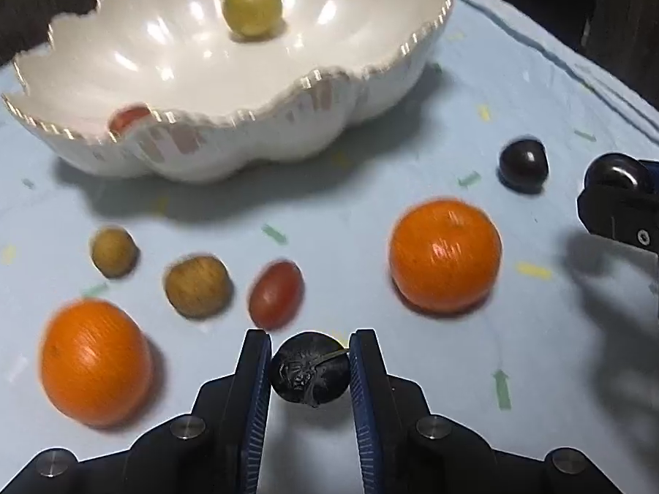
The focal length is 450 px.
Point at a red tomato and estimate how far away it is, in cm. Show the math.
Location: (274, 292)
Endpoints: (254, 284), (300, 307)
Size in pixels = sqrt((300 - 254)^2 + (307 - 284)^2) = 51 px
True size: about 2.0 cm
Depth = focal length * true size / size in pixels = 450 * 2.0 / 51 = 17.6 cm
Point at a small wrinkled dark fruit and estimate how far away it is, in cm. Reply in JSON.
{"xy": [310, 367], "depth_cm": 11.2}
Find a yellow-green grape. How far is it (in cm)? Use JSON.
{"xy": [251, 7], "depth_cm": 31.1}
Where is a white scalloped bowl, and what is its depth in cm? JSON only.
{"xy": [140, 74], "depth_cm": 32.2}
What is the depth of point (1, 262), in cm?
21.4
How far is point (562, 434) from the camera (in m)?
0.129
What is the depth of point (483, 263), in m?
0.154
